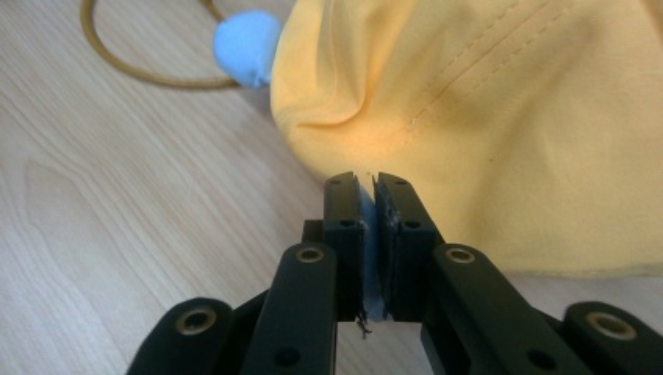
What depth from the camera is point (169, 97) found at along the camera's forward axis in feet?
0.658

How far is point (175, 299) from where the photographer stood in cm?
14.8

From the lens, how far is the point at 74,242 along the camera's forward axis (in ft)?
0.505

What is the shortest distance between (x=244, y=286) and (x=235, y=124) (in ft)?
0.307

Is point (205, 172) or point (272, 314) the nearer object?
point (272, 314)

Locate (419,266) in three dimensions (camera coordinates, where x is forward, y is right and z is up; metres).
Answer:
(0.078, 0.021, -0.018)

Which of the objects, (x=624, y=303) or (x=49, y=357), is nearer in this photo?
(x=49, y=357)

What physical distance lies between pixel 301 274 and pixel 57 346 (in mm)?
132

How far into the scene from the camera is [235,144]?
0.623 feet

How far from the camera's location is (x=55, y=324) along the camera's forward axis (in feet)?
0.451

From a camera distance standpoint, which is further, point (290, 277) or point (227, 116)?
point (227, 116)

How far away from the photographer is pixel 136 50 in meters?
0.216

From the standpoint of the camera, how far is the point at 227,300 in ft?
0.492

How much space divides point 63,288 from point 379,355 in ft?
0.455

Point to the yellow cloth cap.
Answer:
[502,117]

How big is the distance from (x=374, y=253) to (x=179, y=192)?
122 mm

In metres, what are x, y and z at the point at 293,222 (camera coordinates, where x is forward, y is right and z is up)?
(0.172, -0.019, -0.018)

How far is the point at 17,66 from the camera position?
0.199 meters
